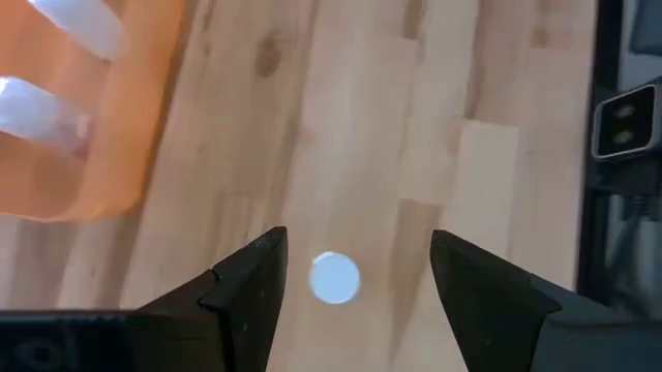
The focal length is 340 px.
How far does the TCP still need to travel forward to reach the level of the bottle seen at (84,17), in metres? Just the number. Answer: 0.137
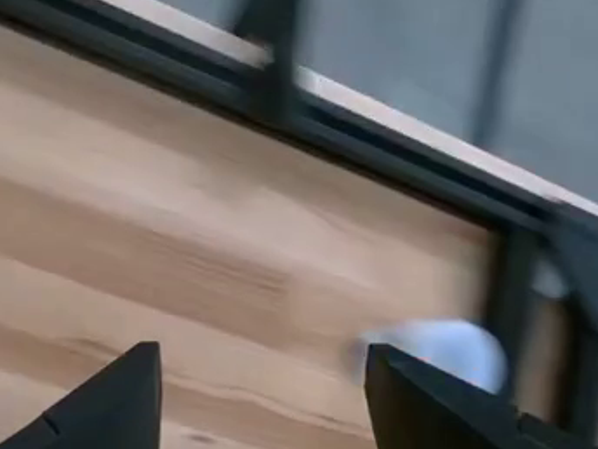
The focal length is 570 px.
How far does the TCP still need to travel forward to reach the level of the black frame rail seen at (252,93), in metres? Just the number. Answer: 0.179
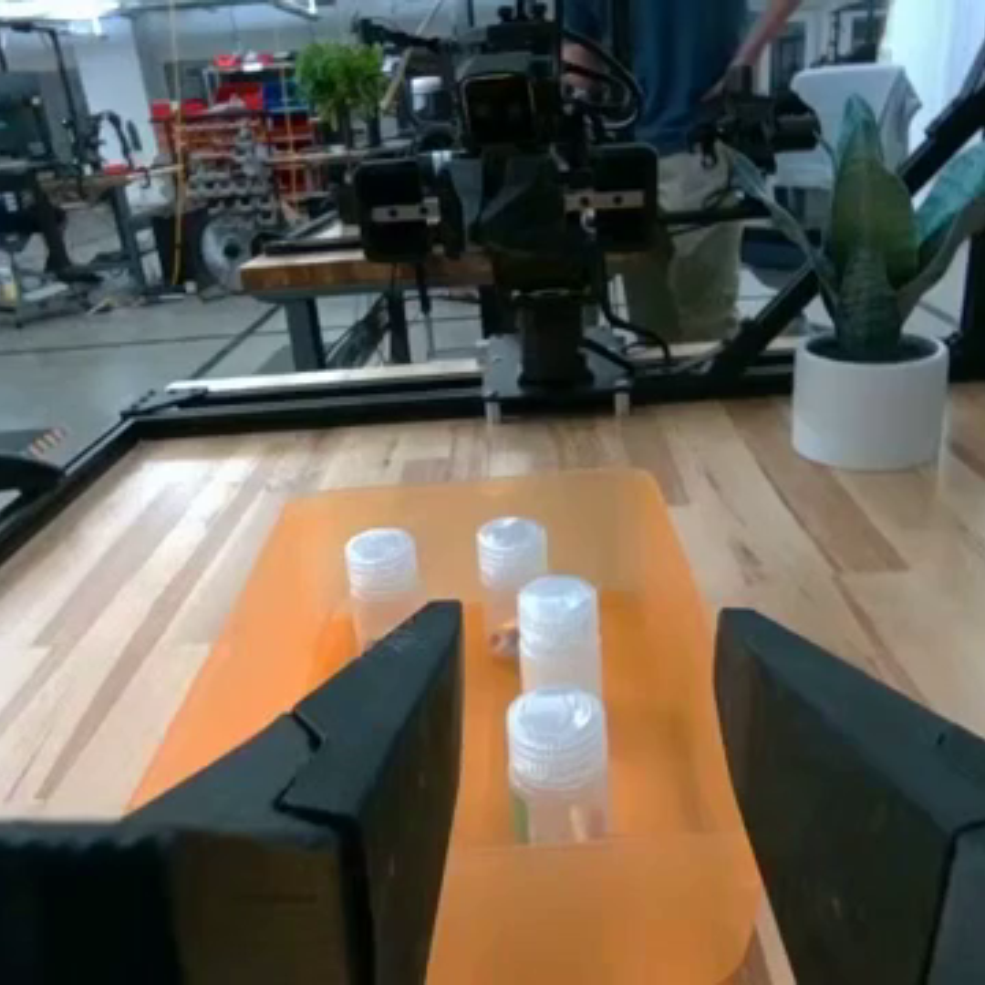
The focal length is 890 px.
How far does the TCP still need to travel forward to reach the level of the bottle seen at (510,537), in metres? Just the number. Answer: 0.278
